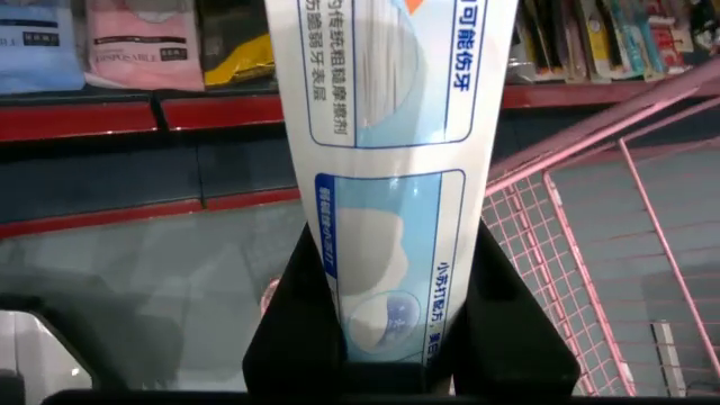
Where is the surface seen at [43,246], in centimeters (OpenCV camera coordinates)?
(-66.7, 7.8, 78.0)

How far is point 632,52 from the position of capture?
2.184 ft

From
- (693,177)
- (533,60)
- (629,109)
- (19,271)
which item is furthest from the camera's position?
(693,177)

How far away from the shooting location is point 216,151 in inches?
32.77

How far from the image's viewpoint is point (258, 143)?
0.86 m

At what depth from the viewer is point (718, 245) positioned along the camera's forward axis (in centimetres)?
138.4

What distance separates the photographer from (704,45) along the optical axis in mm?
782

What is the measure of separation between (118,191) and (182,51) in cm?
48.3

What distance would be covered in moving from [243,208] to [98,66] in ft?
1.66

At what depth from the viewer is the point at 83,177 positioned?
757mm

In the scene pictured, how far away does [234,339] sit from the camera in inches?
34.14

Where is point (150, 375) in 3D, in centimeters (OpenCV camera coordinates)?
(-46.2, 36.9, 82.1)

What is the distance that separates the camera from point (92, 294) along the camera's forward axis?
0.80 metres

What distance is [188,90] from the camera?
1.445 ft

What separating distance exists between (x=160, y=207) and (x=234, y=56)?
0.47 metres

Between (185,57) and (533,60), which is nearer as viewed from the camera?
(185,57)

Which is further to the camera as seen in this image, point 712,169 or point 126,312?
point 712,169

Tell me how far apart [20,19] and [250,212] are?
0.56 m

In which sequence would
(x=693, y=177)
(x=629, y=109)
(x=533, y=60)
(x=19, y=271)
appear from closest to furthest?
(x=629, y=109), (x=533, y=60), (x=19, y=271), (x=693, y=177)

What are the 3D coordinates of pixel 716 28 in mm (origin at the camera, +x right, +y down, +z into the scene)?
(786, -400, 800)

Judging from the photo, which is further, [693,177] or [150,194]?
[693,177]

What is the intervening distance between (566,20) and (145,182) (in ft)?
2.88

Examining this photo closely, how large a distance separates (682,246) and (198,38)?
5.531ft
